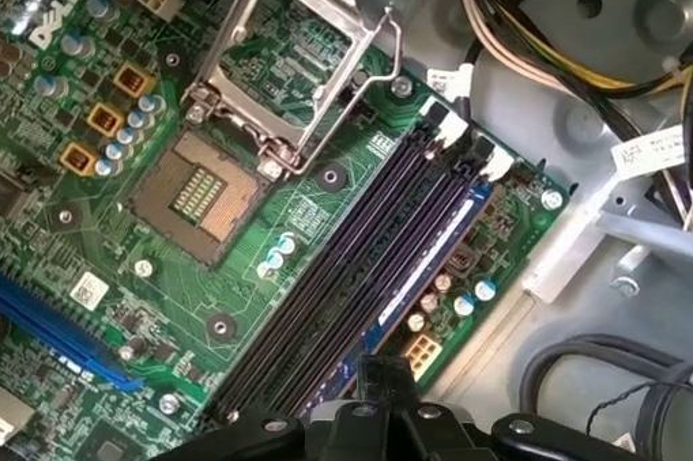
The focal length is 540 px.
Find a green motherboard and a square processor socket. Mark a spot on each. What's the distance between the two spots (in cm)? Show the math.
Green motherboard: at (11, 177), depth ≈ 21.0 cm
Square processor socket: at (199, 195), depth ≈ 20.9 cm
Gap in the image plane ≈ 7.5 cm
Depth gap = 21.0 − 20.9 = 0.1 cm
Straight-line distance = √(gap in the image plane² + depth gap²) = √(7.5² + 0.1²) = 7.5 cm
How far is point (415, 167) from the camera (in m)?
0.20
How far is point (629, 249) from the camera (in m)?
0.22
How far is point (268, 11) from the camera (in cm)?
20.2
